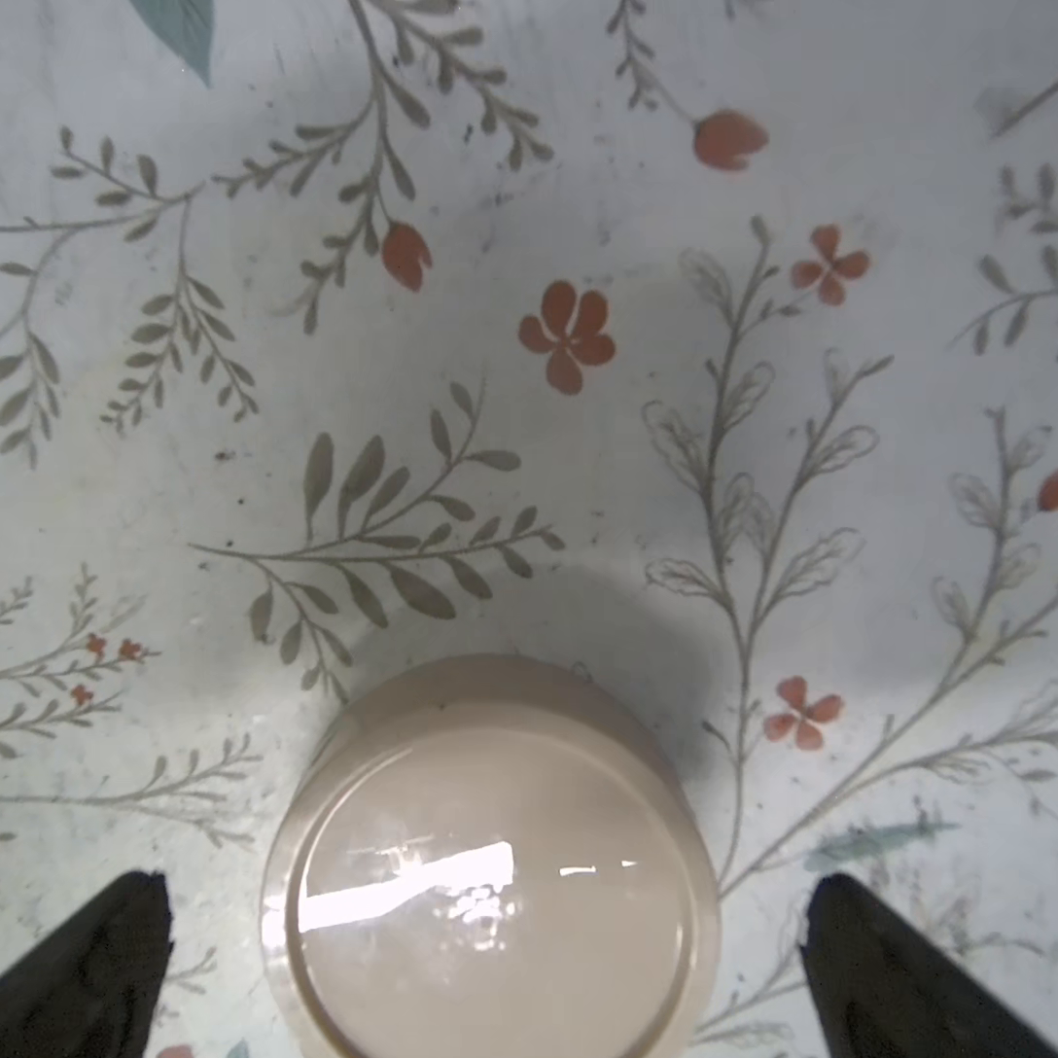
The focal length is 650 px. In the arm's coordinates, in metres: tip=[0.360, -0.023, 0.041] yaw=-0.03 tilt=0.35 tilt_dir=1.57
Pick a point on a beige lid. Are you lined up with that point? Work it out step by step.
Beige lid: at (487, 949)
Where the gripper would land: (497, 853)
Error right in the image: about -0.001 m
Error up in the image: about -0.017 m
Image right, in the arm's axes = (cos(yaw), sin(yaw)) = (cos(-0.03), sin(-0.03)) = (1.000, -0.030)
Image up, in the arm's axes = (-sin(yaw), cos(yaw)) = (0.030, 1.000)
Move = error right * image right + error up * image up = -0.001 * (1.000, -0.030) + (-0.017) * (0.030, 1.000) = (-0.002, -0.017) m
Target = tip + move = (0.360, -0.023) + (-0.002, -0.017) = (0.358, -0.040) m
Distance to move = sqrt((-0.002)^2 + (-0.017)^2) = 0.017 m
Lined up (within 0.02 m)? 0.017 < 0.02, so yes
